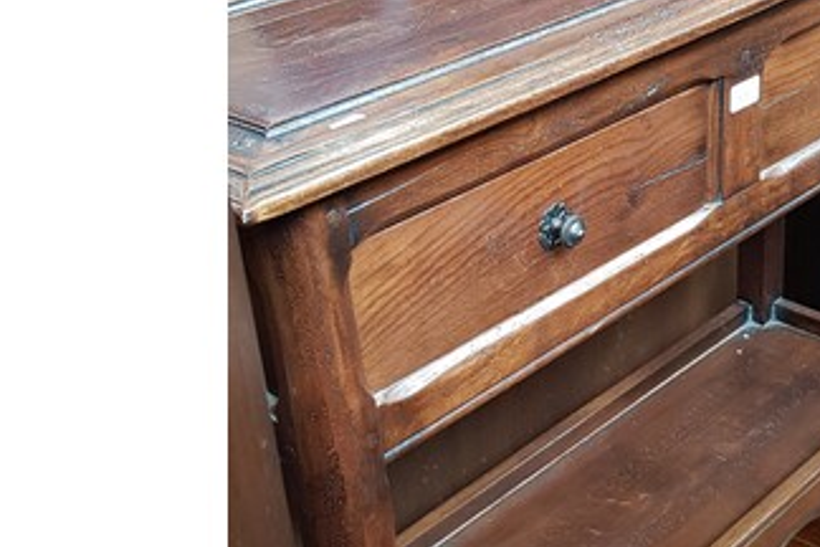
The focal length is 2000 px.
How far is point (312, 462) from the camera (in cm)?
158.9
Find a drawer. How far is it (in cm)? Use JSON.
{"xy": [515, 264], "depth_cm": 166.2}
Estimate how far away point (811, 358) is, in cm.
250.5
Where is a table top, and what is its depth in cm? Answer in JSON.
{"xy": [555, 3], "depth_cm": 170.6}
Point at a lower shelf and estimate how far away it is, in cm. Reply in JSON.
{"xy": [631, 540], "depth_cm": 213.2}
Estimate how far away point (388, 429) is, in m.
1.610
